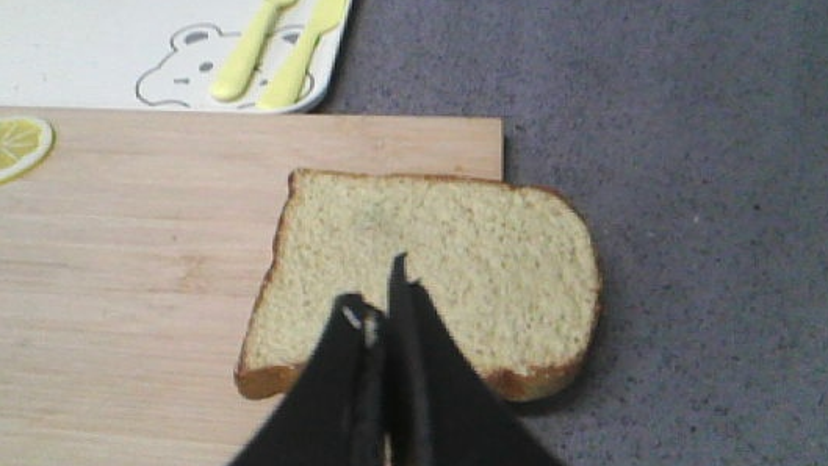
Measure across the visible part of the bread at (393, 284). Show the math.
Real size: about 14.1 cm
Endpoints: (262, 284), (600, 286)
Apparent size = sqrt((600 - 262)^2 + (286 - 284)^2) = 338 px
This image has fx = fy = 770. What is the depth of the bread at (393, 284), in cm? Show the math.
Depth = focal length * real size / apparent size = 770 * 14.1 / 338 = 32.1 cm
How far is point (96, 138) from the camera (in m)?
0.439
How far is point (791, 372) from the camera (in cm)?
31.7
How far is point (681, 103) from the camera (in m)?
0.448
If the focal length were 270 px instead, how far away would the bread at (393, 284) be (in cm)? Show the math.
Depth = focal length * real size / apparent size = 270 * 14.1 / 338 = 11.3 cm
